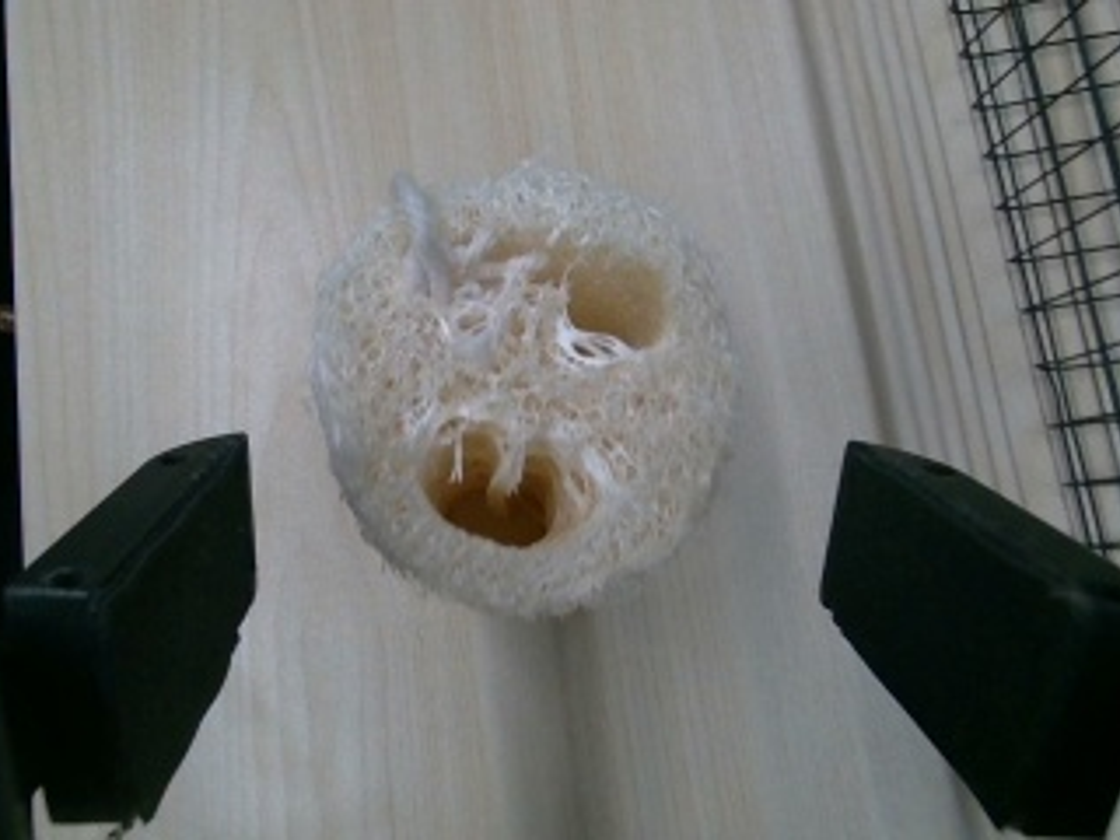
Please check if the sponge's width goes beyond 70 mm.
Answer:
No.
